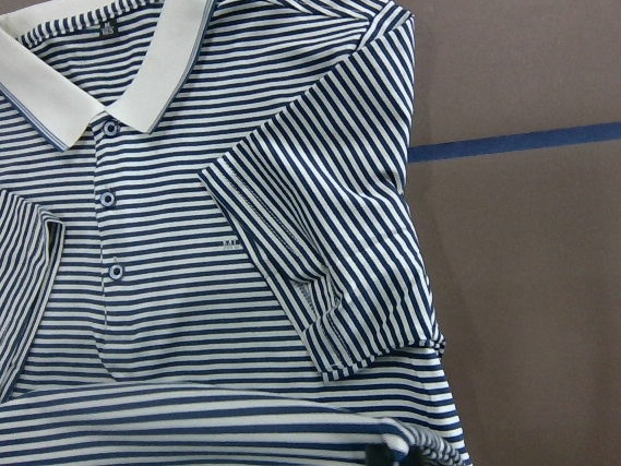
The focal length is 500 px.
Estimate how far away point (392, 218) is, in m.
0.287
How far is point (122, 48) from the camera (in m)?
0.357
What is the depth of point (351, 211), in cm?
29.0
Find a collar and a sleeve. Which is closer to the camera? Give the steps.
Collar: pixel (55, 105), depth ≈ 35.9 cm
Sleeve: pixel (311, 184), depth ≈ 29.6 cm
Compare the depths: 29.6 < 35.9
Closer: sleeve
